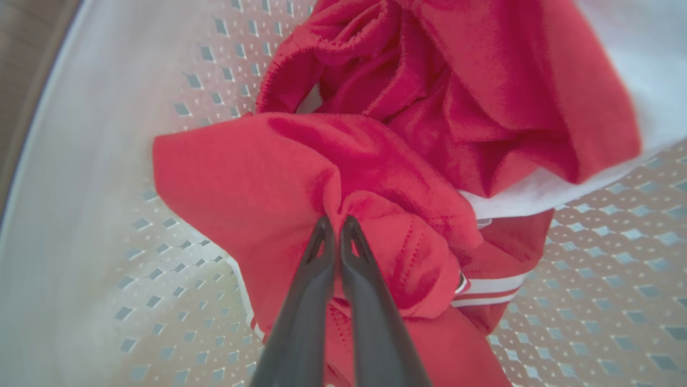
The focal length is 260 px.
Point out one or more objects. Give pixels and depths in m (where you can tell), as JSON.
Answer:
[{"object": "clothing", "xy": [375, 161]}, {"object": "basket", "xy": [161, 257], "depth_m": 0.134}]

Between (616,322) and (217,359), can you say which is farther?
(217,359)

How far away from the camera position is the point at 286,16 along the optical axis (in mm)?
141

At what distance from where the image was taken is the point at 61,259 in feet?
0.294

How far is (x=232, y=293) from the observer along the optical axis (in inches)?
7.18

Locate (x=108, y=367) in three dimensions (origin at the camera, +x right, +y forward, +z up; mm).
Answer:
(-109, 113, -85)

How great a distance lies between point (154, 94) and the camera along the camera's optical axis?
103mm

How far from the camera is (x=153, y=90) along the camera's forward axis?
0.102m

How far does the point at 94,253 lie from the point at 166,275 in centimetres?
4.4

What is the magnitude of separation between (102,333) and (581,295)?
0.228 m

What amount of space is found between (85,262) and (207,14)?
112mm

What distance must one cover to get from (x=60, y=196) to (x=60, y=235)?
15 millimetres

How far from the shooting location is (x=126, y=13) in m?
0.080

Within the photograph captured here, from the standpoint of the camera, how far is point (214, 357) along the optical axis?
16.0 cm

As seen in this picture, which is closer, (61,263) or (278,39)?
(61,263)

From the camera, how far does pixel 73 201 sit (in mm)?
89

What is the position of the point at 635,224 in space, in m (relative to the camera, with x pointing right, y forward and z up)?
(0.131, 0.110, -0.018)

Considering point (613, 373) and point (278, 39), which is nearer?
point (613, 373)
